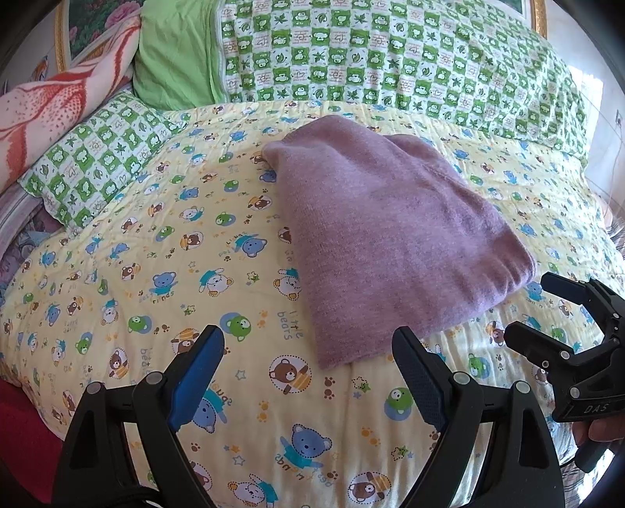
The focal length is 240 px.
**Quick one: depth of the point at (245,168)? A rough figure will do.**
14 inches.

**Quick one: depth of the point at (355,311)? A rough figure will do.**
7 inches.

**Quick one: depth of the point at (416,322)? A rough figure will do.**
7 inches.

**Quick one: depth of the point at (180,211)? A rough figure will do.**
12 inches.

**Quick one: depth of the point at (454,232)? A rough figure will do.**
8 inches.

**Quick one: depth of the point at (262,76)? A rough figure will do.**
18 inches.

